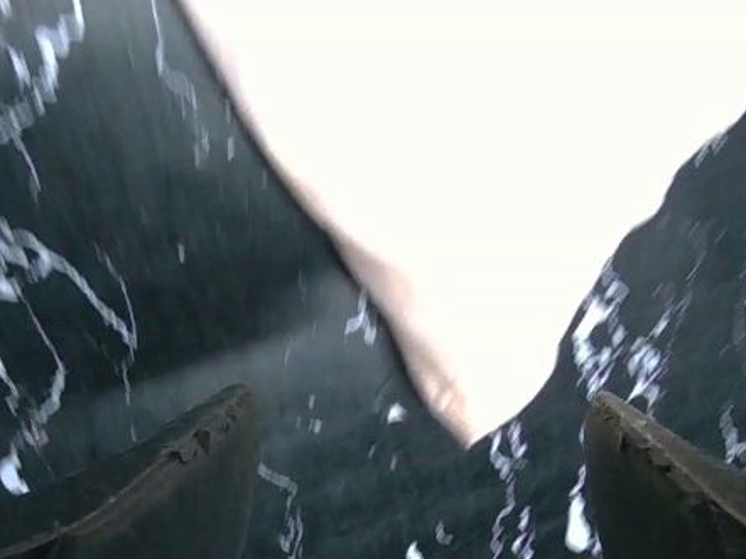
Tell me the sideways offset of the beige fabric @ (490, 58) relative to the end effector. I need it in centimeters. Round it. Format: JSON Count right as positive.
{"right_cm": 2}
